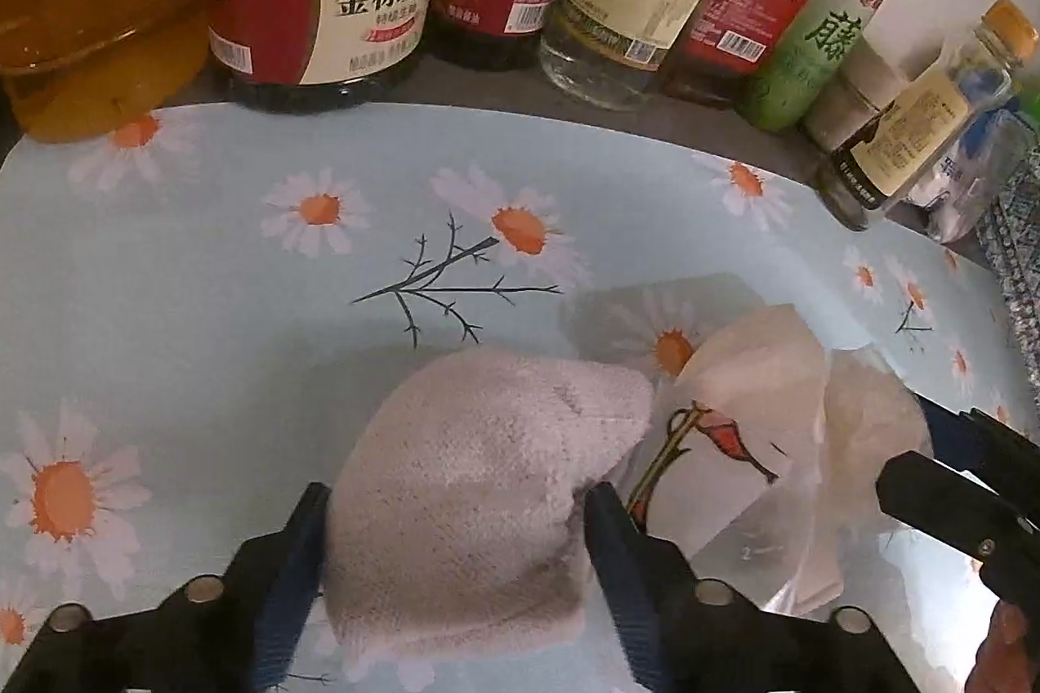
Q: To grasp the grey-white towel wad located at (456,549), what opening width is needed?
A: 5.4 centimetres
Q: How far away does the grey-white towel wad located at (456,549) sit from the point where this was shot?
A: 9.4 centimetres
